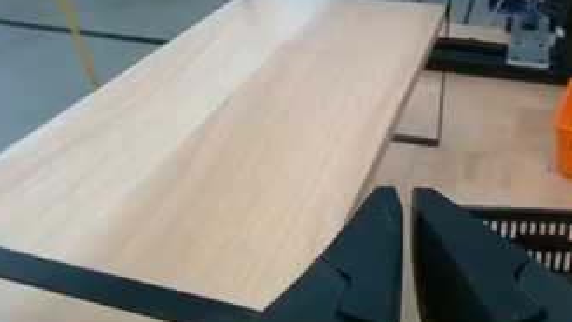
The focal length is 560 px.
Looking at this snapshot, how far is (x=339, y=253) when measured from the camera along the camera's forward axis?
0.255 feet

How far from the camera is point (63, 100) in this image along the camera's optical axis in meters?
2.41

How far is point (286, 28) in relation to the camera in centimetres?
45.3

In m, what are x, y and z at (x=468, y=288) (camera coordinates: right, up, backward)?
(0.023, -0.016, -0.070)

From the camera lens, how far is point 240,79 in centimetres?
37.9

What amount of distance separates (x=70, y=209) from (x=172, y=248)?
0.06 meters

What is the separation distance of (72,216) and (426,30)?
29.6 cm

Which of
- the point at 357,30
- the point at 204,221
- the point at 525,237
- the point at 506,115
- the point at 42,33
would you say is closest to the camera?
the point at 204,221

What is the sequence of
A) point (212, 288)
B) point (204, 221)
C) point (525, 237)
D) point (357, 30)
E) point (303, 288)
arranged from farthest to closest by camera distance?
point (357, 30) > point (525, 237) > point (204, 221) > point (212, 288) > point (303, 288)

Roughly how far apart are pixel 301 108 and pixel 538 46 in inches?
18.83

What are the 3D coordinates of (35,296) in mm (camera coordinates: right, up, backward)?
(-94, -51, -230)

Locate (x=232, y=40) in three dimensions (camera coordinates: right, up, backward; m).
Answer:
(-0.041, 0.093, -0.437)

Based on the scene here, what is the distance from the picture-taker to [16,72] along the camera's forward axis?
105.07 inches

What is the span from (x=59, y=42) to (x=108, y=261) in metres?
2.95

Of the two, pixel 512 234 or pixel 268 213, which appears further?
pixel 512 234

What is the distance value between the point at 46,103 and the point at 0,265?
2380 millimetres

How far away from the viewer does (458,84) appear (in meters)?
0.66

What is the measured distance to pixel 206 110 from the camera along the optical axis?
344 mm

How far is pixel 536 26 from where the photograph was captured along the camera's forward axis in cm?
73.1

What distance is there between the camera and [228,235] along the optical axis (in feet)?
0.82

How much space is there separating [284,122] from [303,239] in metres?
0.10

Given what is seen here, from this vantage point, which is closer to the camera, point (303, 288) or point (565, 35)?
point (303, 288)
